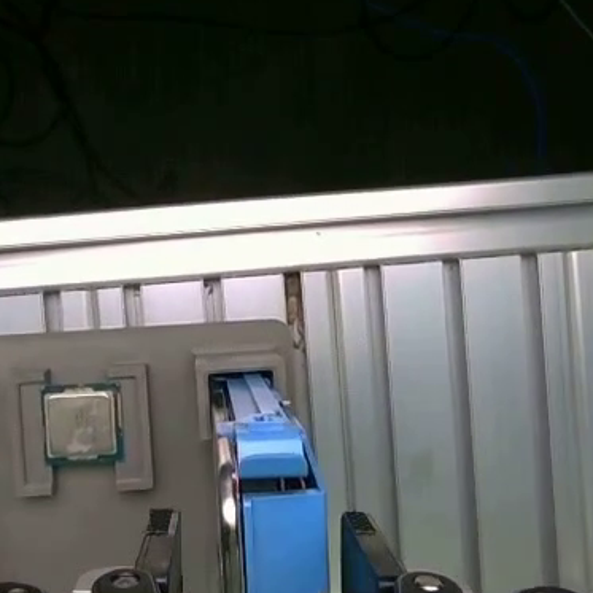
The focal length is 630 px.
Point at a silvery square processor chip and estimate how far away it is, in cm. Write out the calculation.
Pixel: (80, 414)
Edge pixels: (80, 385), (83, 461)
Span in pixels = sqrt((83 - 80)**2 + (461 - 385)**2) = 76 px
True span ~ 3.6 cm
Distance from the camera = focal length * true span / span in pixels = 630 * 3.6 / 76 = 29.8 cm
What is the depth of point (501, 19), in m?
1.149
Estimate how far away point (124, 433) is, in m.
0.296
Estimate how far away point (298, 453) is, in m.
0.153
